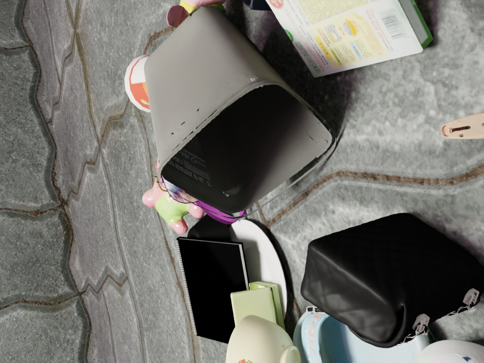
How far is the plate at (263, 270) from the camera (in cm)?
83.7
